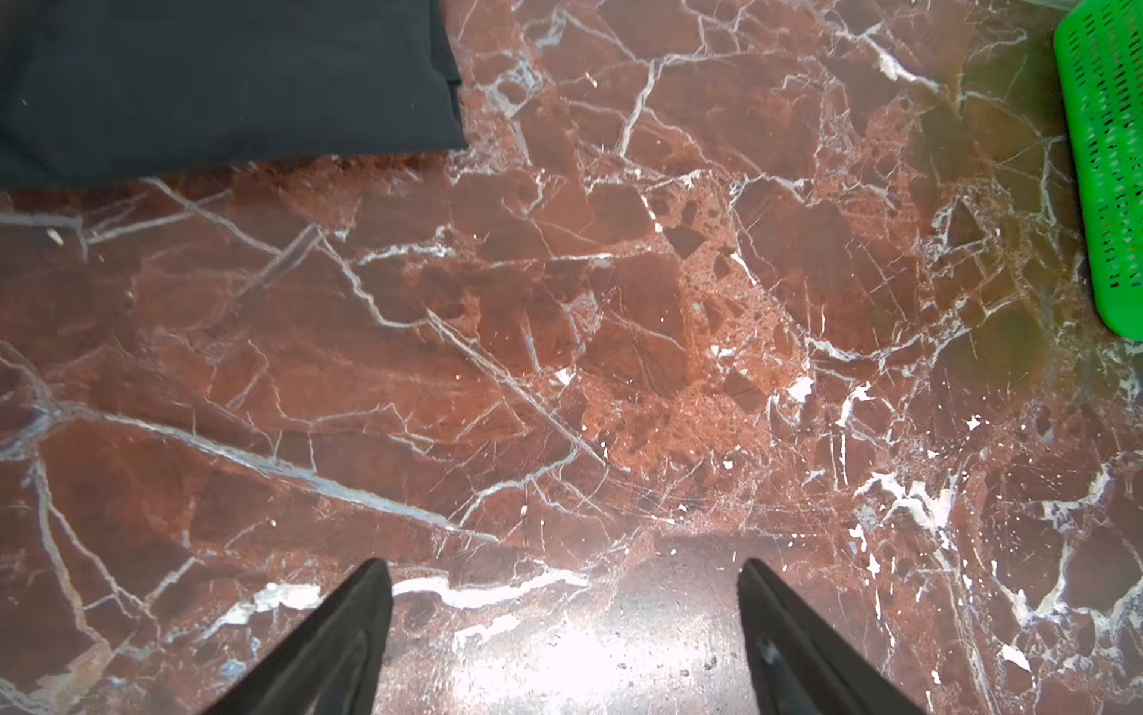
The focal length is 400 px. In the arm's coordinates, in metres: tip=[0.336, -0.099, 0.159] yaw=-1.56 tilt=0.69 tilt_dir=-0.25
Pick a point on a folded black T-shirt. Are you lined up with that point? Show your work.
Folded black T-shirt: at (216, 81)
Going straight down, the gripper lands at: (513, 499)
Offset right in the image ≈ -0.156 m
Offset up in the image ≈ 0.197 m
Image right, in the arm's axes = (cos(yaw), sin(yaw)) = (cos(-1.56), sin(-1.56)) = (0.011, -1.000)
Image up, in the arm's axes = (-sin(yaw), cos(yaw)) = (1.000, 0.011)
Move = offset right × image right + offset up × image up = -0.156 × (0.011, -1.000) + 0.197 × (1.000, 0.011) = (0.195, 0.158) m
Target = tip + move = (0.336, -0.099) + (0.195, 0.158) = (0.531, 0.059) m
Distance to move = √(0.195² + 0.158²) = 0.251 m
Lined up (within 0.02 m)? 0.251 ≥ 0.02, so no
